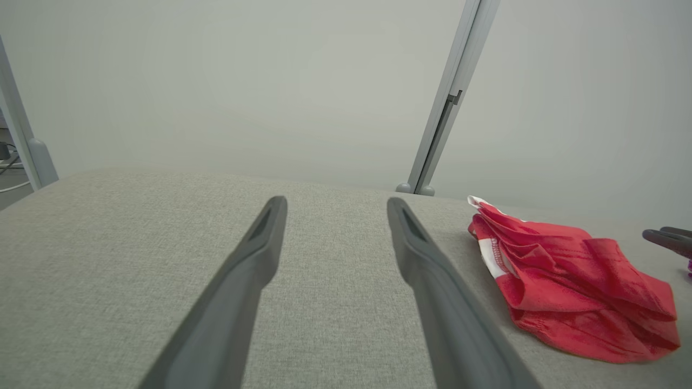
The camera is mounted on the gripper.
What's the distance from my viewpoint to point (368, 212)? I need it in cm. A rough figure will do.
That's 36cm.
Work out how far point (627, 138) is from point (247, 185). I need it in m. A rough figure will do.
It's about 0.97m.
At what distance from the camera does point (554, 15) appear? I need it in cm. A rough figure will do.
55cm.
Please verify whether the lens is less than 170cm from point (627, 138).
Yes.
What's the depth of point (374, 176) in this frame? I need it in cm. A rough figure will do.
Estimated at 73cm.
